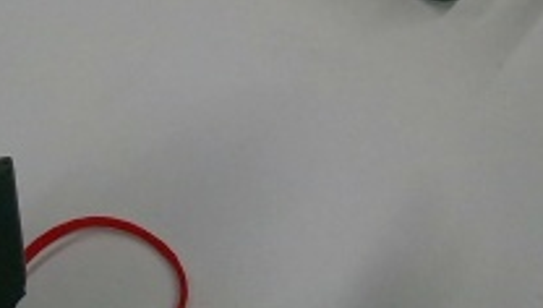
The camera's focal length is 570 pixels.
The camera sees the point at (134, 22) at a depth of 20 cm.
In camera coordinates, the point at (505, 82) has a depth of 21 cm.
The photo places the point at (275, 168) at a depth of 17 cm.
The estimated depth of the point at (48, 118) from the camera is 17 cm.
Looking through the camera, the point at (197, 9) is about 21 cm away.
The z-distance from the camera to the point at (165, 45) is 19 cm.
